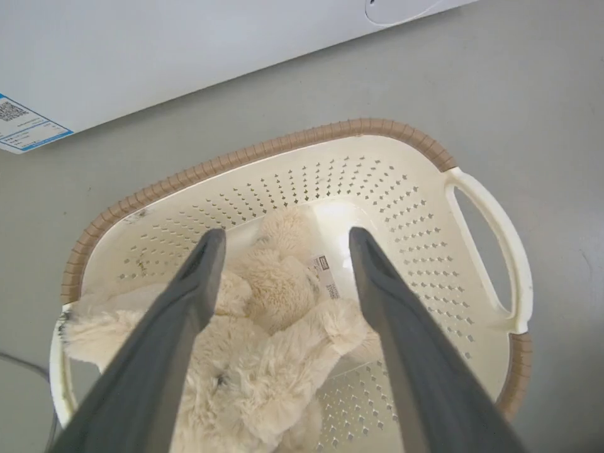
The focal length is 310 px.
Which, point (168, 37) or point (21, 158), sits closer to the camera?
point (168, 37)

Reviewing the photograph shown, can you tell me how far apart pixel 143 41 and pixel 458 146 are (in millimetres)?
369

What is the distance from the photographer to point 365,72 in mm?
400

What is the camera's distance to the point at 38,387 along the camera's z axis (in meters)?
0.368

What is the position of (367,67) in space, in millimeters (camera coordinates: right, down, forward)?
(85, -209, 401)

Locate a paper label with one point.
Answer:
(325, 277)

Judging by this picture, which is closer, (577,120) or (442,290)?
(442,290)

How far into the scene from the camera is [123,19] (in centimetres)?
24.9

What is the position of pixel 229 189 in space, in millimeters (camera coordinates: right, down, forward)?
(-66, -33, 277)

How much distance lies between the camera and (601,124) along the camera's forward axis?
0.388 metres

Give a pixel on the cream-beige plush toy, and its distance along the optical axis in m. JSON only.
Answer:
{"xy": [272, 352], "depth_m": 0.190}

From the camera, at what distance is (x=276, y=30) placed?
318 mm

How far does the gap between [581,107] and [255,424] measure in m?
0.519

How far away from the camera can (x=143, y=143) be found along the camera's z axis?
399 mm

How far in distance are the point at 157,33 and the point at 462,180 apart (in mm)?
294

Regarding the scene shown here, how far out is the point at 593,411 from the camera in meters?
0.347

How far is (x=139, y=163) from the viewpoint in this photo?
1.299 feet

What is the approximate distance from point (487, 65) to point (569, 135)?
13.7cm
